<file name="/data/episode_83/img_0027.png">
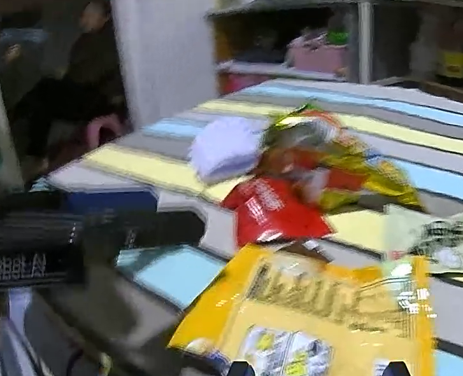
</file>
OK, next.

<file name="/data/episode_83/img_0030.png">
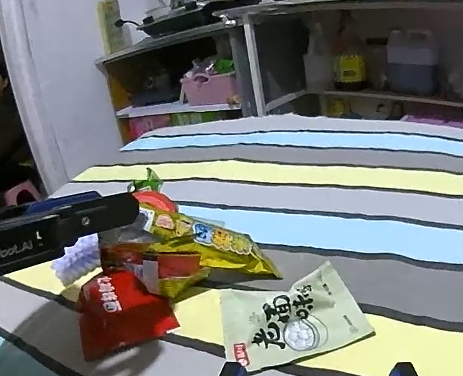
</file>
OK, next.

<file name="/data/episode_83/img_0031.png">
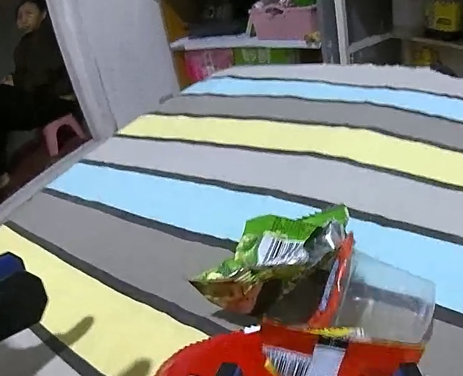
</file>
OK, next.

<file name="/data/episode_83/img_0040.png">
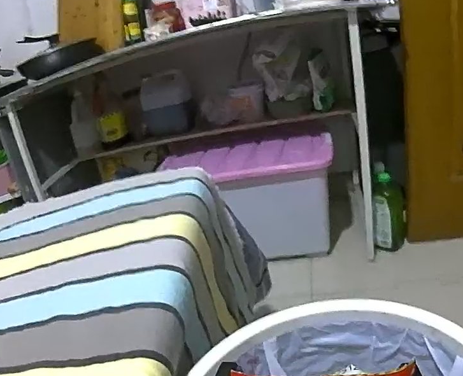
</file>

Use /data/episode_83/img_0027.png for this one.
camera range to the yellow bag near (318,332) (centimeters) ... 16.1
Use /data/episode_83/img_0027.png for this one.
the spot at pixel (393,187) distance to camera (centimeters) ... 26.6
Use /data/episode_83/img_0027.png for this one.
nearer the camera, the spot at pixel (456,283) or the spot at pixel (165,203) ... spot at pixel (456,283)
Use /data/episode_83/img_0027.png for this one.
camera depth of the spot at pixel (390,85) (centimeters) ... 126.6
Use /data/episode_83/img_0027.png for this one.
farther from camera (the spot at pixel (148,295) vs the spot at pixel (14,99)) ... spot at pixel (14,99)
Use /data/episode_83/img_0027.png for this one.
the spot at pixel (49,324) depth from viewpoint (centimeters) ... 22.2
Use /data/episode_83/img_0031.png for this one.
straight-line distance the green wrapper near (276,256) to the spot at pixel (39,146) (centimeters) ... 226.0
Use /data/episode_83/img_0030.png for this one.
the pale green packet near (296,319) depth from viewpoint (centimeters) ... 20.9
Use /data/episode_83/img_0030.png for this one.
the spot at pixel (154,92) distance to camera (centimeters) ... 155.0
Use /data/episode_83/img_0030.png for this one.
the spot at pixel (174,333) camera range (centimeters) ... 22.8
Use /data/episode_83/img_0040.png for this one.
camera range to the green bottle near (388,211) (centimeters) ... 104.7
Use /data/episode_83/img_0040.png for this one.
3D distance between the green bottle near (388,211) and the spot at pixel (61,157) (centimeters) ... 112.0
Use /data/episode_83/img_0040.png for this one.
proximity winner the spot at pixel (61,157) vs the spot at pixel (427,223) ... spot at pixel (427,223)
